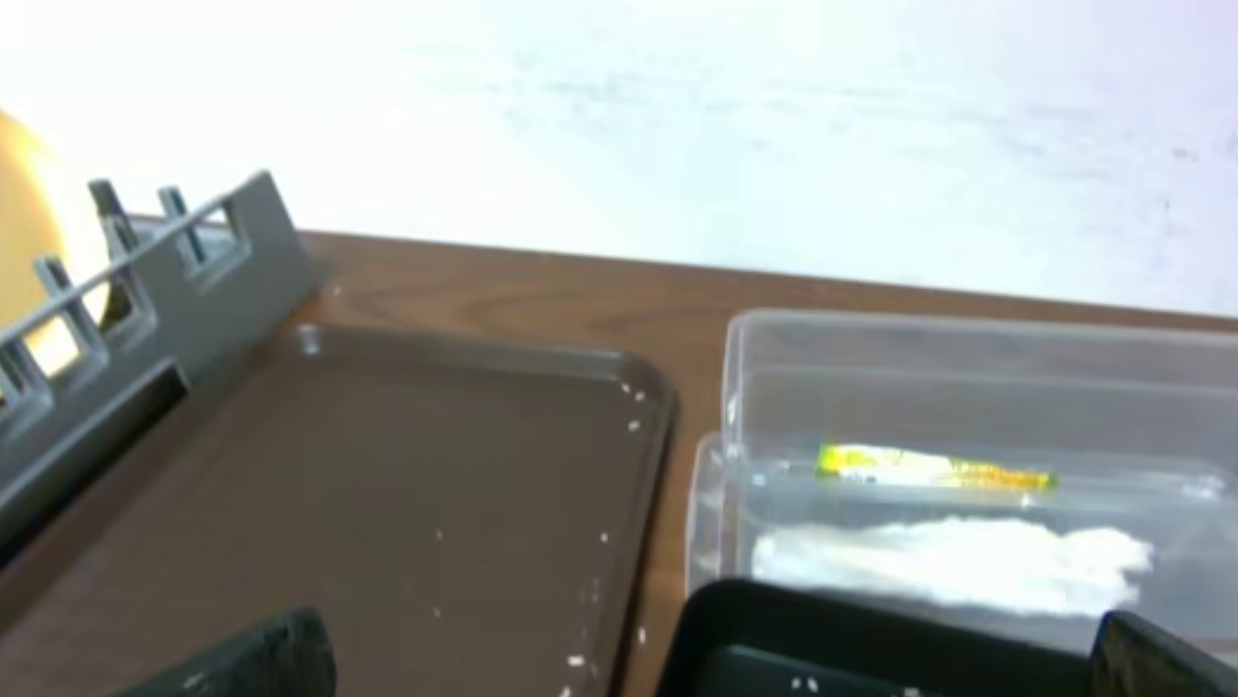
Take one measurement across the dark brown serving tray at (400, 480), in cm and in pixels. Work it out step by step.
Real size ≈ 30.4 cm
Opposite edges: (29, 548), (627, 602)
Apparent size = √((627 - 29)² + (602 - 548)²) = 600 px
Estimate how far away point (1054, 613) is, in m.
0.363
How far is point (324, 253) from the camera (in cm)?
65.4
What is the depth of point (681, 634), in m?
0.330
